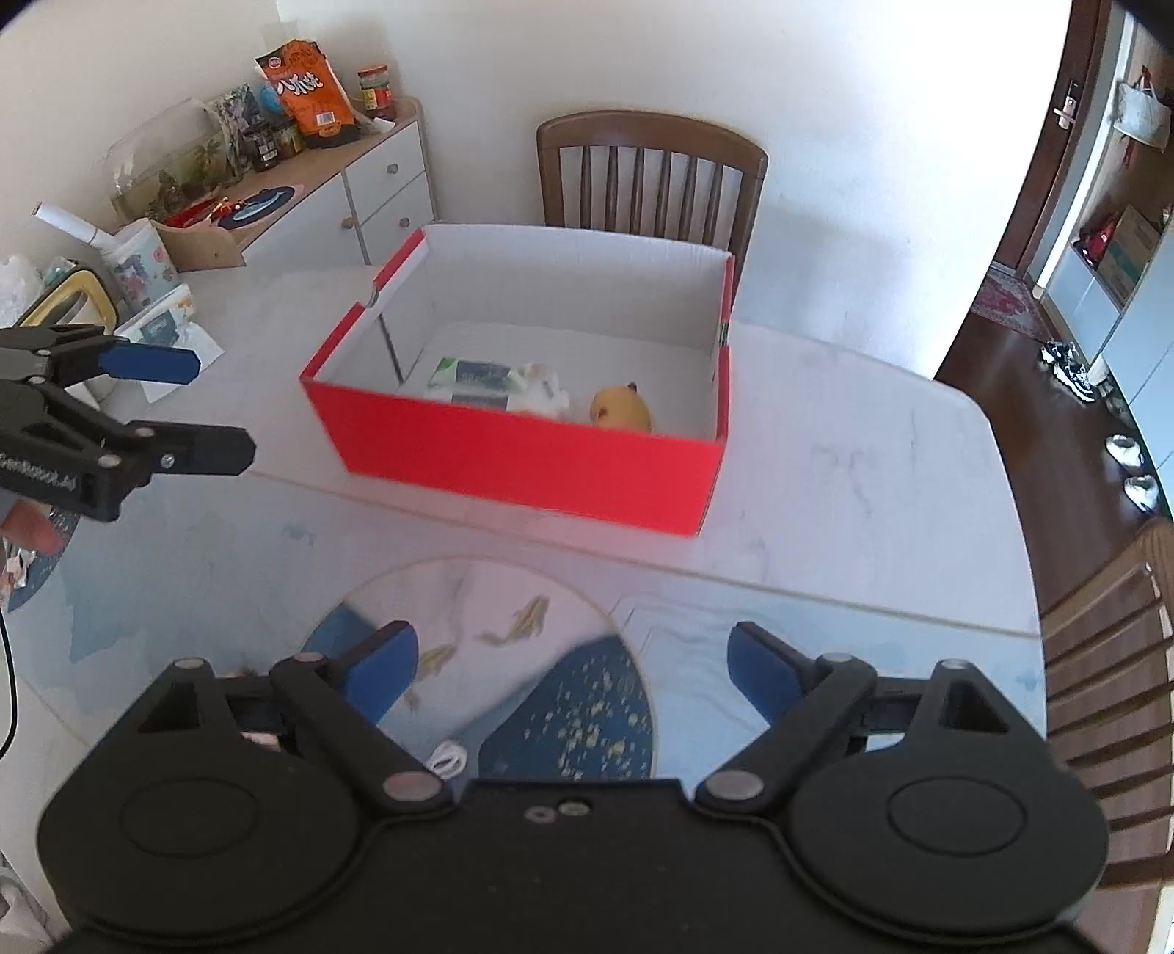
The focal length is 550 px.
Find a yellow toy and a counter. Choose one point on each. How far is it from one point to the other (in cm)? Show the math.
Yellow toy: pixel (622, 408), depth: about 38.8 cm
Counter: pixel (844, 514), depth: about 39.0 cm
Gap in the image plane: about 19.2 cm
Depth gap = 39.0 - 38.8 = 0.2 cm
Total distance = sqrt(gap in the image plane^2 + depth gap^2) = sqrt(19.2^2 + 0.2^2) = 19.2 cm
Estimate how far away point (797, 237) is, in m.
1.004
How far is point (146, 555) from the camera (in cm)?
37.5
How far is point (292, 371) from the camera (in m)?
0.494
